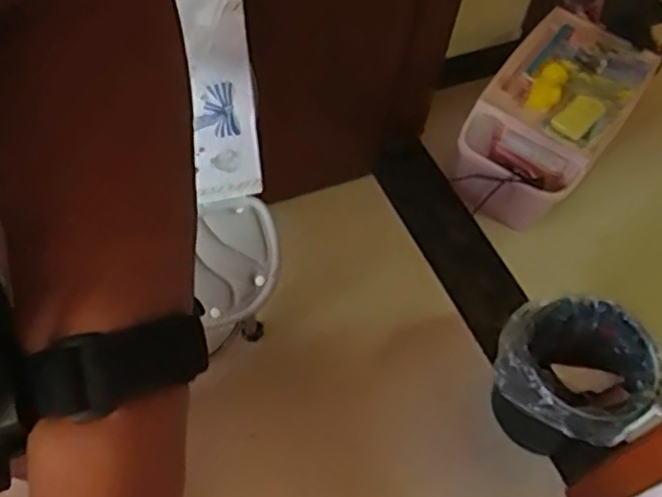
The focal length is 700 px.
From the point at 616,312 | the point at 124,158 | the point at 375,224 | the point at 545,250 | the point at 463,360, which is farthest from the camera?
the point at 545,250

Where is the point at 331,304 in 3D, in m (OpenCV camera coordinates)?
(0.000, 0.113, 1.404)

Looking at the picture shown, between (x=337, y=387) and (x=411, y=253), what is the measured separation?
0.305m

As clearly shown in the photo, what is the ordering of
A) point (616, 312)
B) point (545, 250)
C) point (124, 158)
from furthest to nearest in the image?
point (545, 250) → point (616, 312) → point (124, 158)

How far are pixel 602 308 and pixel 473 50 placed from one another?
29.09 inches

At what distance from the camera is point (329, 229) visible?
4.783ft

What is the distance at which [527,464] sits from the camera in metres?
1.222

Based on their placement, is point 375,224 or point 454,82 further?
point 454,82

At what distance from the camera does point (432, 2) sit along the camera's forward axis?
1442mm

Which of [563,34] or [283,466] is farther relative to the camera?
[563,34]

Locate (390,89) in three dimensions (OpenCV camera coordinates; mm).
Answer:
(143, -383, 1727)

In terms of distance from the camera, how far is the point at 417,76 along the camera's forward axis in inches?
65.58

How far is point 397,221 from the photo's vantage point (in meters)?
1.432

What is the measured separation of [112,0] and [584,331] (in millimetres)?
1100

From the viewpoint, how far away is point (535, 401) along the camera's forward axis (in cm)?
107.9

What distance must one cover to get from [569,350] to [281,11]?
3.286 feet

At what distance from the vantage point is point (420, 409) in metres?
1.289

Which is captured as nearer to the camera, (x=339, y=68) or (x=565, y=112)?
(x=565, y=112)

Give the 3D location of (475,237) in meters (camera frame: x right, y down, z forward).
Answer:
(0.296, -0.022, 1.461)

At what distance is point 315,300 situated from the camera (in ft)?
4.619

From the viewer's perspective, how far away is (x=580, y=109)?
145.1cm

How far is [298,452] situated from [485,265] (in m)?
0.534

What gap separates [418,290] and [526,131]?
38.2 centimetres
